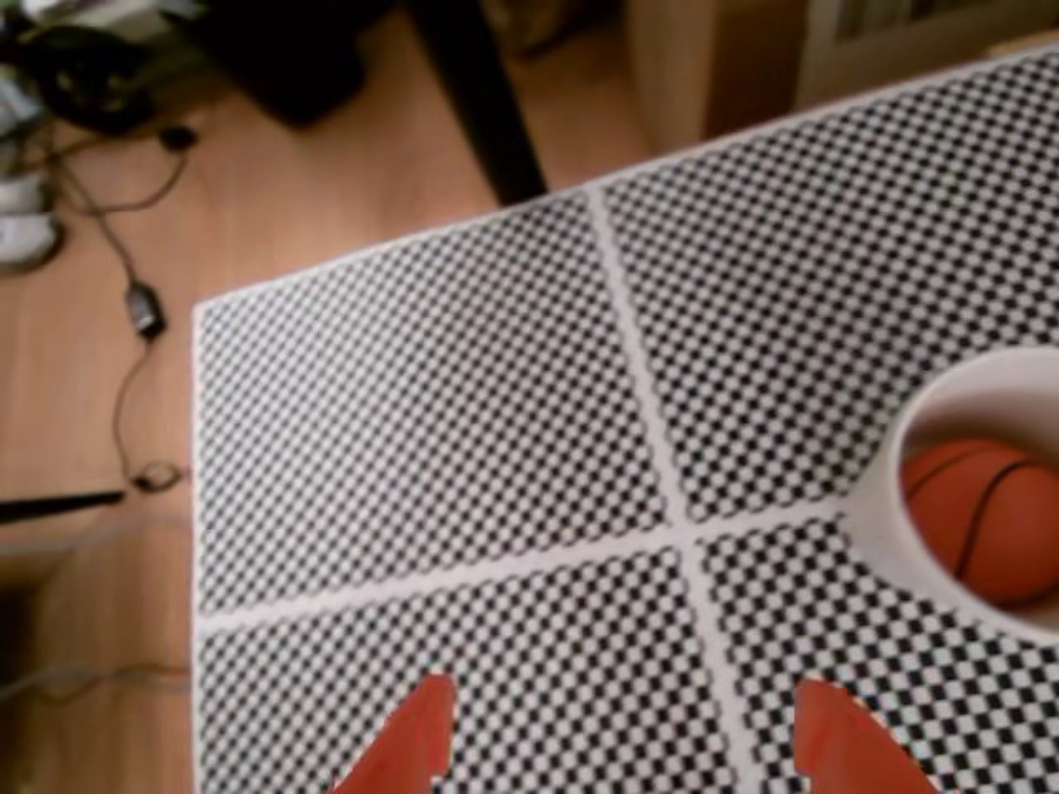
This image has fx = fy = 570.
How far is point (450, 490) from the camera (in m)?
0.31
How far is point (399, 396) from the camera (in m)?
0.33
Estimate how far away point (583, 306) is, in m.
0.32
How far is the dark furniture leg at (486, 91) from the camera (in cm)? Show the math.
Actual size ≈ 3.1 cm
Opposite edges: (453, 107), (508, 81)
Size in the image = sqrt((508 - 453)^2 + (107 - 81)^2) = 61 px
Distance from the camera = focal length * actual size / size in the image = 570 * 3.1 / 61 = 29.0 cm
